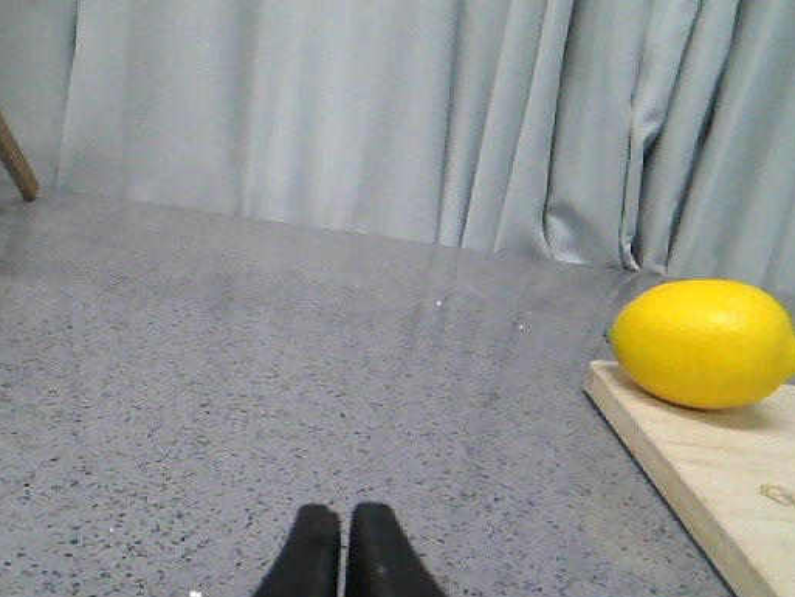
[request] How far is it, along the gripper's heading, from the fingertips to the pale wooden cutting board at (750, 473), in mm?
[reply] 196 mm
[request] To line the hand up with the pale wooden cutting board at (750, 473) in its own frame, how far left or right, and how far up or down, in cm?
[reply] 18.0 cm right, 10.1 cm down
